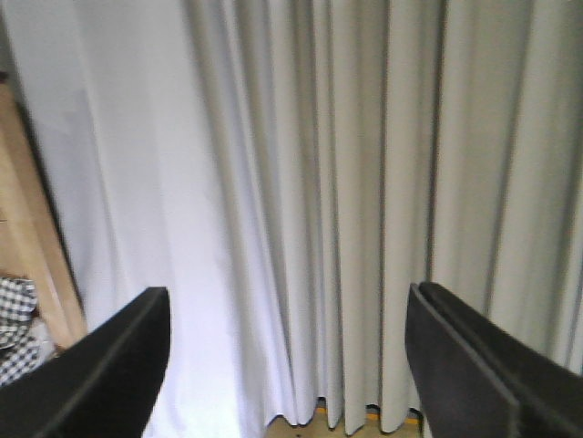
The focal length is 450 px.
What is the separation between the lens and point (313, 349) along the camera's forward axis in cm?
125.3

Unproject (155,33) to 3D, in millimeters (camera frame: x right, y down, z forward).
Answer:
(-282, -352, 936)

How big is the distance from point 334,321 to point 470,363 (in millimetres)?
1105

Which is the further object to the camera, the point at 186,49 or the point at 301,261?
the point at 301,261

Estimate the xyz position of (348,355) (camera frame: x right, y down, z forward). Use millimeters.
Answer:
(151, 406, 1208)

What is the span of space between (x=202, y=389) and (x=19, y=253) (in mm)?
538

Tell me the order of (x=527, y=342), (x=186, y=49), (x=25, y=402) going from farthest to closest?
(x=527, y=342), (x=186, y=49), (x=25, y=402)

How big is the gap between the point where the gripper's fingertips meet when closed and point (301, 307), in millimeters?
1118

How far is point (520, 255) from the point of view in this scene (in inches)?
40.83

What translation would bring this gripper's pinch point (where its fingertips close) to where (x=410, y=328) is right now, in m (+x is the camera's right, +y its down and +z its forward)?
(0.032, 0.004, 0.002)

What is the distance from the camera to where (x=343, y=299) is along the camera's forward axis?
3.727ft

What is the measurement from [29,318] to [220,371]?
47.8 centimetres

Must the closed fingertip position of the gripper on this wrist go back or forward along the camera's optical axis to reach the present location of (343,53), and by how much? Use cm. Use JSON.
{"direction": "forward", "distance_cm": 84.2}

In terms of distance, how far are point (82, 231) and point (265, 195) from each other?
46.9 cm

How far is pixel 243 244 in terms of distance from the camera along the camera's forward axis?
112.9 centimetres

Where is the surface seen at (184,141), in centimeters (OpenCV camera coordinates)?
(-23.6, -13.6, 98.9)

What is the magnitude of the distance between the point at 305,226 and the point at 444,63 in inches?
19.07

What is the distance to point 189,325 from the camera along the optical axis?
1.102 meters

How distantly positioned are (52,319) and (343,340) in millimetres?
728

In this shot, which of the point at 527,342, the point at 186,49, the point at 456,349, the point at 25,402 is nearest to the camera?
the point at 25,402

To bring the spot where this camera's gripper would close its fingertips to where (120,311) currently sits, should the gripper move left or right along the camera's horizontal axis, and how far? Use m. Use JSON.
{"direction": "left", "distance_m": 0.037}

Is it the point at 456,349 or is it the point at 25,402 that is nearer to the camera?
the point at 25,402

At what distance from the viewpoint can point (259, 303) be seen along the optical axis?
3.877 ft

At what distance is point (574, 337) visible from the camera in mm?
1034

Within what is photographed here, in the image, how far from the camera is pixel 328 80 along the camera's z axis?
101.1 cm

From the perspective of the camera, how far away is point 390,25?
92.5 centimetres

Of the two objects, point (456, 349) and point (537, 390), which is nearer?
point (537, 390)
